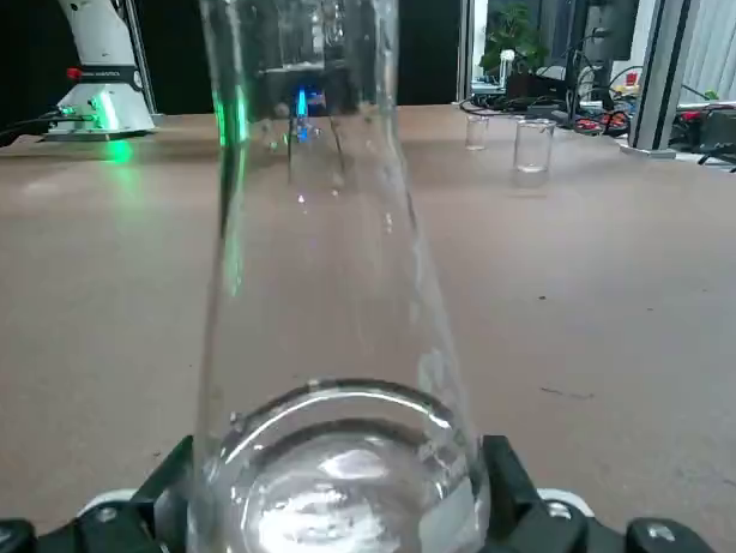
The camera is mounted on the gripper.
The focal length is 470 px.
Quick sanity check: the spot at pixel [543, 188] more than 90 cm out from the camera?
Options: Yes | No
No

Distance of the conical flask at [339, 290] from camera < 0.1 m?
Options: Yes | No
No

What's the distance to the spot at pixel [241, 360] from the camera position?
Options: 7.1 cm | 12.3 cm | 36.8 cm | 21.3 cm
21.3 cm

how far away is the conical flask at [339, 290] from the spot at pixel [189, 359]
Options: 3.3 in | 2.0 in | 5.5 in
3.3 in

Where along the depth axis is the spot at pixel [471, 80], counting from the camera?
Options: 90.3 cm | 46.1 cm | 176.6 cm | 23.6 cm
176.6 cm

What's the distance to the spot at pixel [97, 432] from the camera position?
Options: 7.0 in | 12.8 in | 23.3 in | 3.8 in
7.0 in

